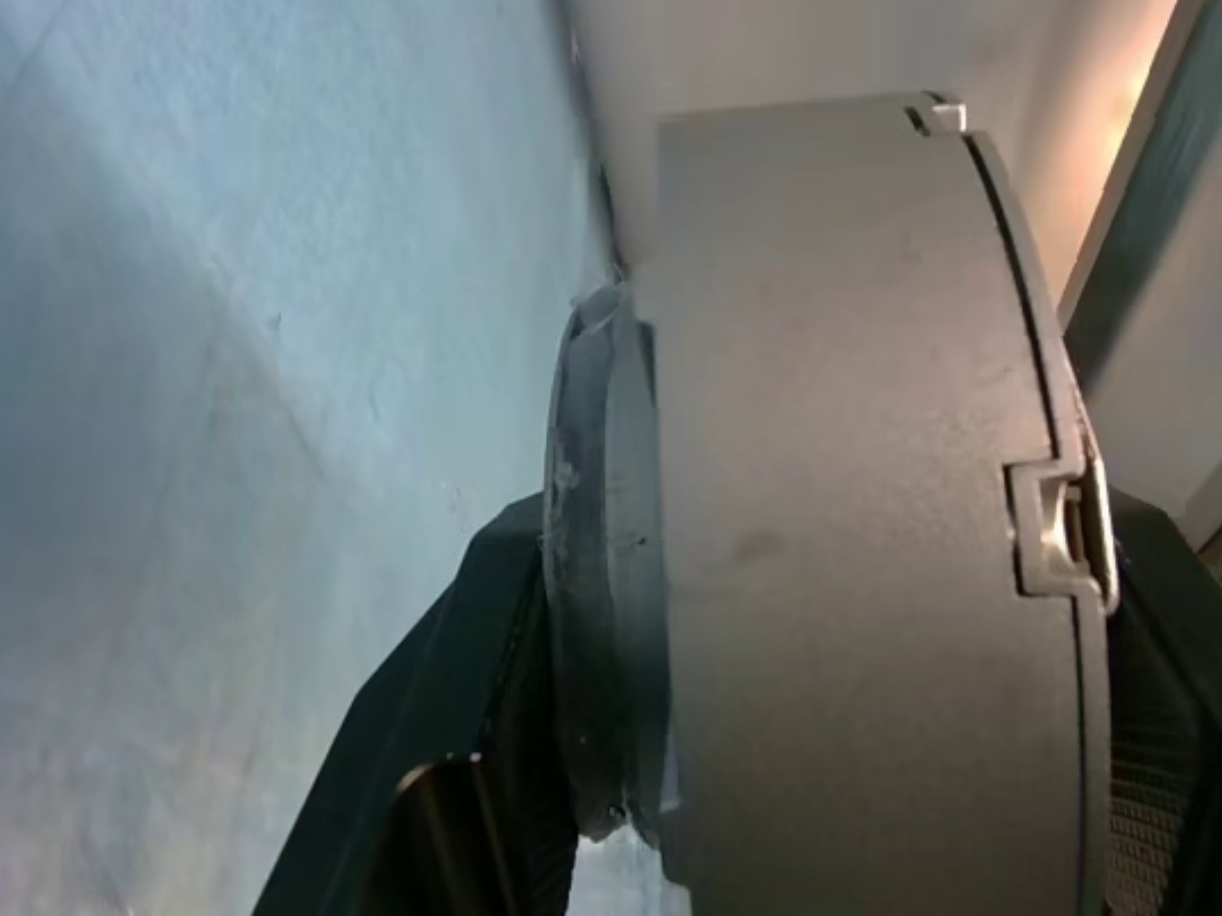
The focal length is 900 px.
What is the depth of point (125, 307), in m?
0.145
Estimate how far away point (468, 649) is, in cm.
7.0
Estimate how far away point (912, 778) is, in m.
0.063
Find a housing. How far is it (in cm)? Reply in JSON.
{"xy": [862, 511], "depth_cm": 6.5}
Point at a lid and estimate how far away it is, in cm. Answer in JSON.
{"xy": [597, 579], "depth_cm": 7.2}
